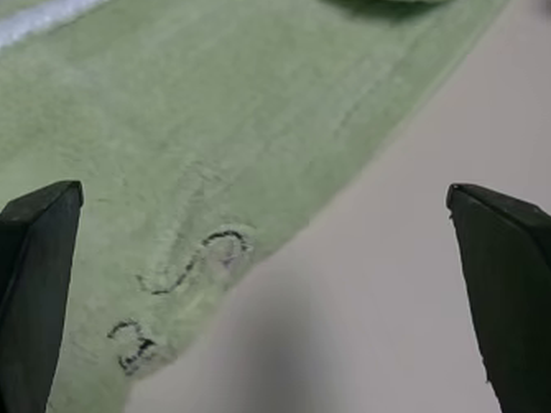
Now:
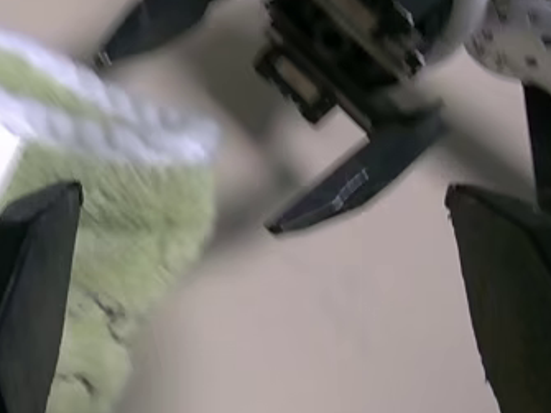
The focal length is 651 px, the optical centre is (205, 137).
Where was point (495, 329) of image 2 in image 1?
on the gripper
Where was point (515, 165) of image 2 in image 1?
out of view
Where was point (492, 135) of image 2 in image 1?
out of view
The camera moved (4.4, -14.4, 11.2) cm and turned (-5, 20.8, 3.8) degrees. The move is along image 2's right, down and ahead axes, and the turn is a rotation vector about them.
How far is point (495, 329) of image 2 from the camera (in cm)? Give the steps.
In image 1: it moves with the camera, so can't triangulate
Depth by eye ≈ 10.0 cm
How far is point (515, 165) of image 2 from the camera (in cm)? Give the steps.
In image 1: out of view, so can't triangulate
Depth by eye ≈ 36.9 cm
